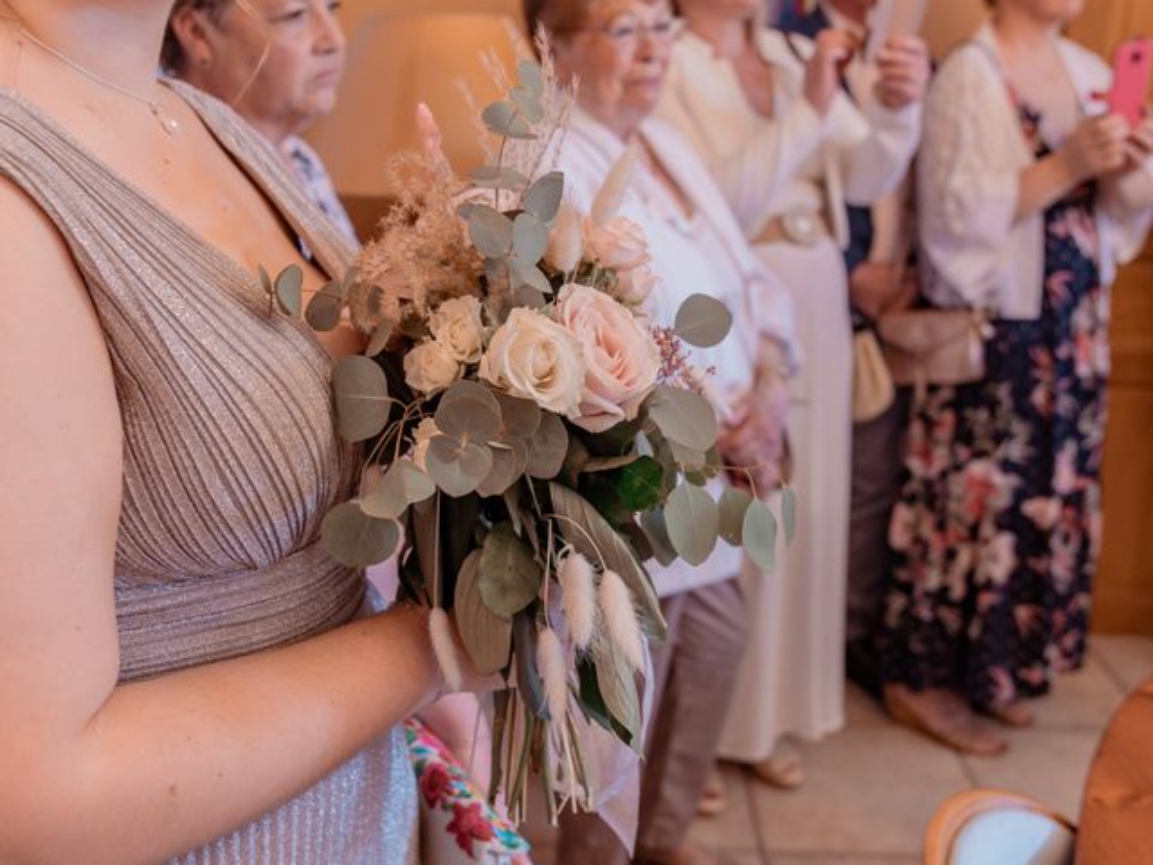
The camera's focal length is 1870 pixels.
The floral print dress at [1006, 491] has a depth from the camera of 10ft.
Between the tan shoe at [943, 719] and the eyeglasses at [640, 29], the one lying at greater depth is the tan shoe.
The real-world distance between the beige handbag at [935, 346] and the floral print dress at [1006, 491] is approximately 1ft.
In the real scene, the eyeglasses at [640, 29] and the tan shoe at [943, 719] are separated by 5ft, point to point.
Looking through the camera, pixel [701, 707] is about 9ft away.
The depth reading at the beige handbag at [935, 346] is 10ft.
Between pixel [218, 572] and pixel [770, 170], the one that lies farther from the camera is pixel [770, 170].
